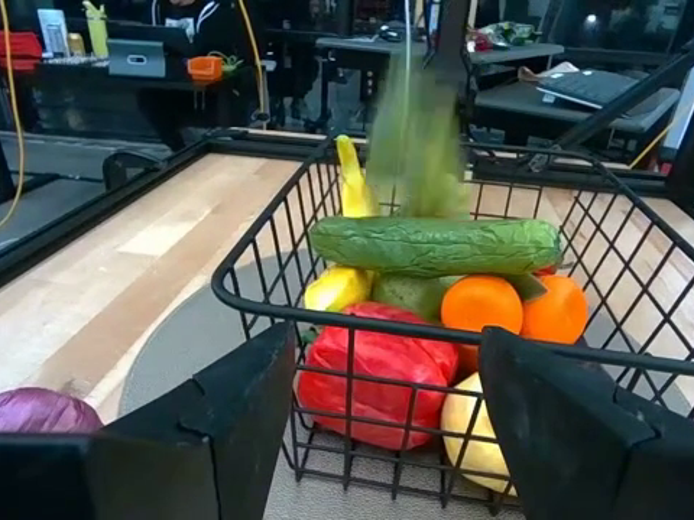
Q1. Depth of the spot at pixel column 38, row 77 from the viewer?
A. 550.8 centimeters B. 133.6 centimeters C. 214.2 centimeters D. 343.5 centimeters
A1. C.

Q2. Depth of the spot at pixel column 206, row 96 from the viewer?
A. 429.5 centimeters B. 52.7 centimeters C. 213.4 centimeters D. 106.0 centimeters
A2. C.

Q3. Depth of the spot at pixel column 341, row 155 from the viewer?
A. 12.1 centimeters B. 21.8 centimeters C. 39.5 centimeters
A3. C.

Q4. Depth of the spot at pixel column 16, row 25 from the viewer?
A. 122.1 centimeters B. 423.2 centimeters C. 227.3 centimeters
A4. C.

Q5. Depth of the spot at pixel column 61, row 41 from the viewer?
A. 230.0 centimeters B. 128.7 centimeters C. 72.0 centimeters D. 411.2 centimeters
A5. A.

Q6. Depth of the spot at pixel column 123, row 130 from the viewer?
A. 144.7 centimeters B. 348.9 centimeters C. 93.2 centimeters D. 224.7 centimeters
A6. B.

